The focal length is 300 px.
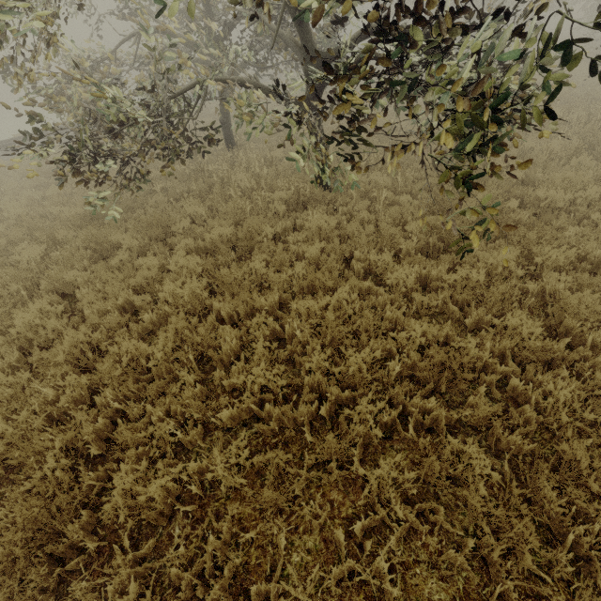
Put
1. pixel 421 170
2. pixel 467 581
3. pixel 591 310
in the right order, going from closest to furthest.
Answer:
pixel 467 581 < pixel 591 310 < pixel 421 170

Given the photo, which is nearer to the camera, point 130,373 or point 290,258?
point 130,373

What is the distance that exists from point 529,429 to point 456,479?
95 centimetres

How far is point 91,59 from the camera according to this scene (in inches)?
380

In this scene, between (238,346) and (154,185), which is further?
(154,185)

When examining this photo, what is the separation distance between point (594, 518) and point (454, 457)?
1126 millimetres

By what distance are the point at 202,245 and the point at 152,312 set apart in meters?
2.05

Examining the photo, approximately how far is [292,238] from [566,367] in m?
5.18

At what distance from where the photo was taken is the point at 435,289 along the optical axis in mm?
5156

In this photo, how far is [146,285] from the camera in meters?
5.91

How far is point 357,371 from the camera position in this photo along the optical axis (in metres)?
3.67

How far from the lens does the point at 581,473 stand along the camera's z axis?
2984 millimetres

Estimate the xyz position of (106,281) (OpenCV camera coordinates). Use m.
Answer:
(-3.86, -0.38, 5.98)

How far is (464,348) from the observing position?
412cm

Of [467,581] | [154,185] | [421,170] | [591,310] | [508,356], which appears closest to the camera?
[467,581]

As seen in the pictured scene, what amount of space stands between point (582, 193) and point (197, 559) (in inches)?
359

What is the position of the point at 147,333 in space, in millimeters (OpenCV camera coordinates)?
(-2688, 587, 5293)

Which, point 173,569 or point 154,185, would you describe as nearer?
point 173,569

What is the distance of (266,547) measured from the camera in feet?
9.48

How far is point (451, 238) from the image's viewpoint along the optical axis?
611 cm

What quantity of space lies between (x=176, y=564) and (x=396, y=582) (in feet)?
6.68

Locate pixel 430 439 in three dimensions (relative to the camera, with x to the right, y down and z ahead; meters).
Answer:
(1.49, 1.58, 3.44)

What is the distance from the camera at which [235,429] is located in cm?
380
